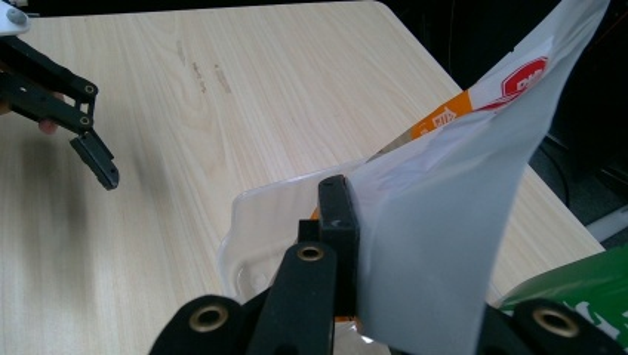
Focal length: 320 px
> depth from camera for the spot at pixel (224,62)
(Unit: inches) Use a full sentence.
The distance from the camera to the spot at pixel (224,62) is 15.3 in.
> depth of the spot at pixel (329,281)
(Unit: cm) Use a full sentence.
In this image, the depth of the spot at pixel (329,281) is roughly 6.2 cm.
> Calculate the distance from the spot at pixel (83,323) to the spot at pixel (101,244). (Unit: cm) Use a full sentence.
The Euclidean distance from the spot at pixel (83,323) to the spot at pixel (101,244) measures 5.7 cm.
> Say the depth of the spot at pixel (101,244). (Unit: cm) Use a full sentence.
From the lens, the spot at pixel (101,244) is about 24.9 cm away.
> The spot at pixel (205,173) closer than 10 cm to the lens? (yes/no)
no
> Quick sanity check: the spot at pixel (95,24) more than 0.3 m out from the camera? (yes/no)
yes
